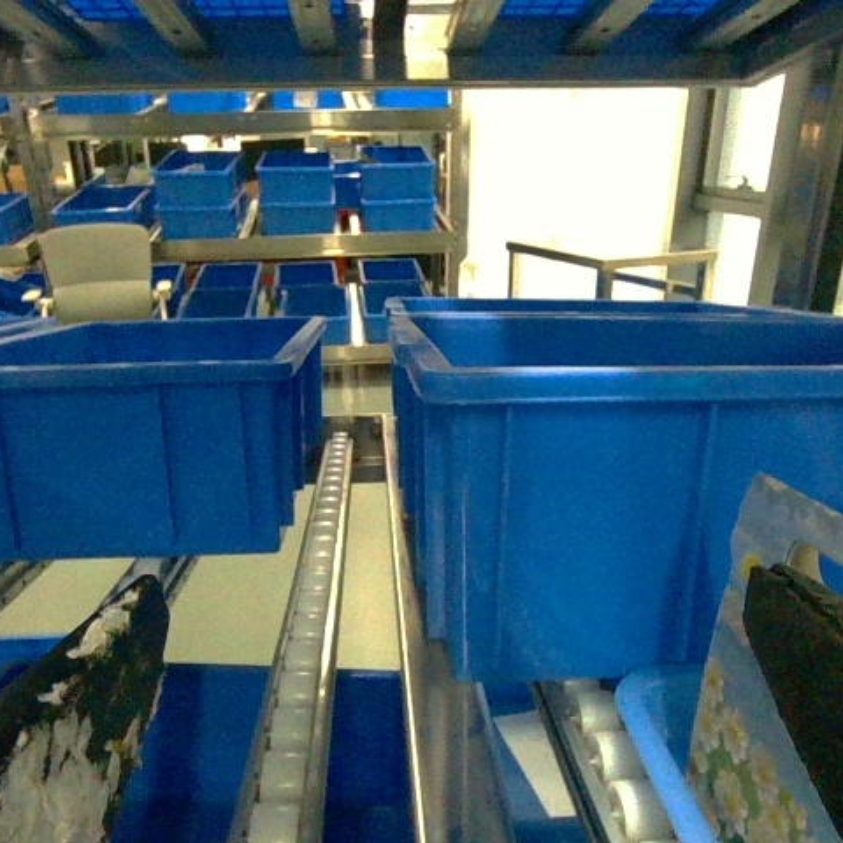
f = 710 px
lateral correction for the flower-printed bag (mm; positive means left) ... -128
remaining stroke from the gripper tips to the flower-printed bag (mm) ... 94
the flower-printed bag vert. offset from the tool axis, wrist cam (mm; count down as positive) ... 185
